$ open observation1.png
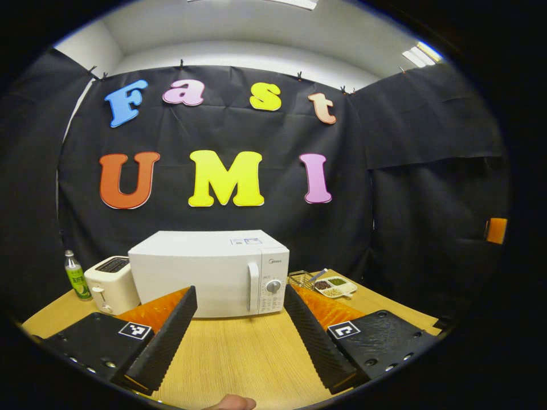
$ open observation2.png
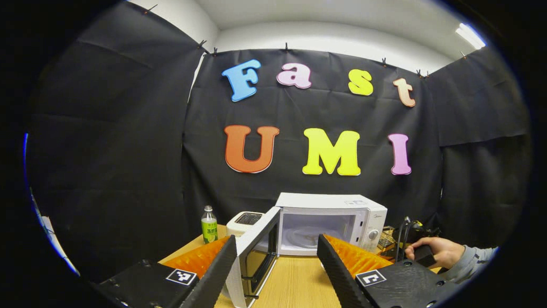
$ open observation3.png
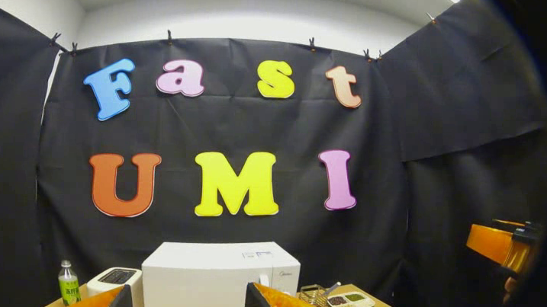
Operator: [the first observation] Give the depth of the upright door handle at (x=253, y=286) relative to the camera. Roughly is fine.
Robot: 39 centimetres
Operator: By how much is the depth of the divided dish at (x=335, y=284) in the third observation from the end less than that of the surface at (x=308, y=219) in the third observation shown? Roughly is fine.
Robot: 37 centimetres
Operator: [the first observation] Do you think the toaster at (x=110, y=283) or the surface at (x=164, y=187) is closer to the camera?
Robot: the toaster at (x=110, y=283)
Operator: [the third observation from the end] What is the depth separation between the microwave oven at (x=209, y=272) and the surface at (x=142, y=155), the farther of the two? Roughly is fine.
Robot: 25 centimetres
